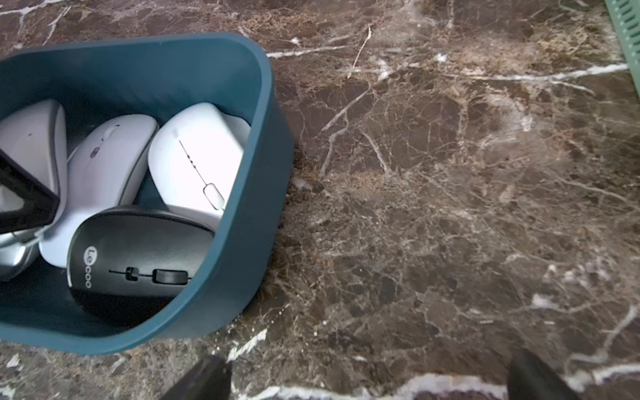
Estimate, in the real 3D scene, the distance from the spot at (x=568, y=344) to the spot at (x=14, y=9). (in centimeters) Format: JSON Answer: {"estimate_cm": 65.2}
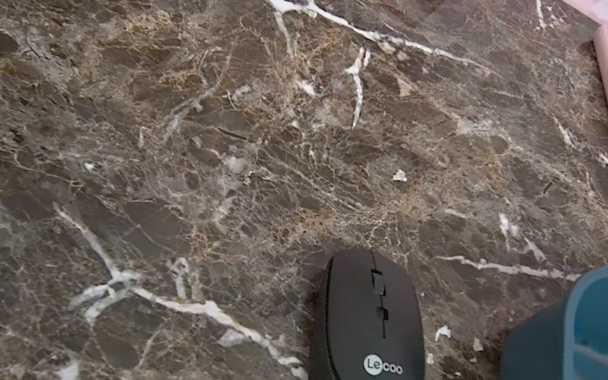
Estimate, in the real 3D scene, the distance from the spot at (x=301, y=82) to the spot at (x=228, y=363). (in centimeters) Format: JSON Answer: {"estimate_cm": 18.3}
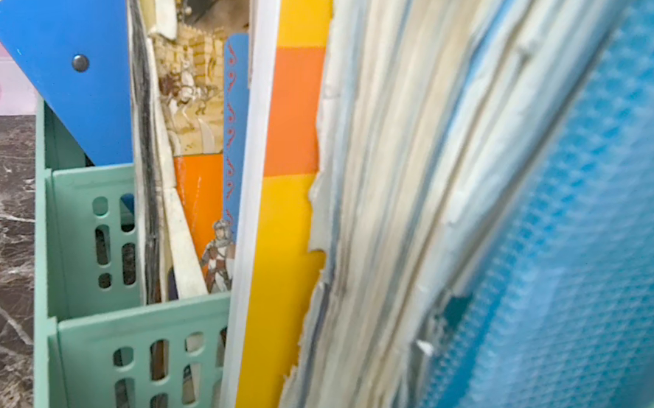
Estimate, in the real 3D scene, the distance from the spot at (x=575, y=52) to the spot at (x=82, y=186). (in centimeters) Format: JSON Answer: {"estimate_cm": 18.7}
